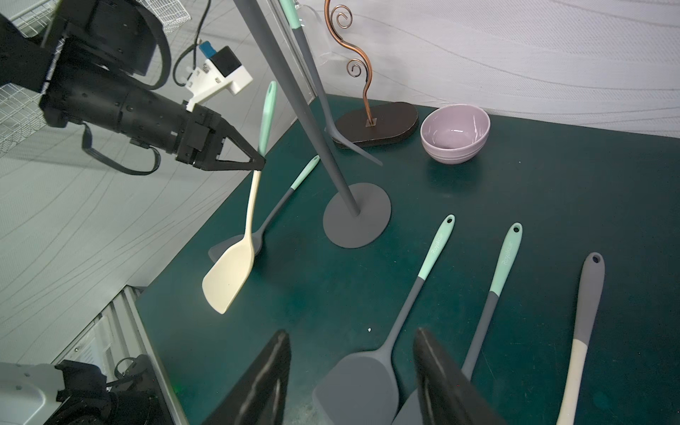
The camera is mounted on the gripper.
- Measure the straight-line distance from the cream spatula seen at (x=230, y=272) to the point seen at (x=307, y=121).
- 24.1 cm
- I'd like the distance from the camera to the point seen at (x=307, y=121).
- 30.8 cm
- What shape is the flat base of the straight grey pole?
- Round, like a disc
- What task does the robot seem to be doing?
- It seems to be picking up and moving spatulas.
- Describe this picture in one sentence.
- A black robot arm holds a spatula above a dark green table with more spatulas, a light purple bowl and upright stands on it.
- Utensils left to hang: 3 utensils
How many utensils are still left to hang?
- 3 utensils
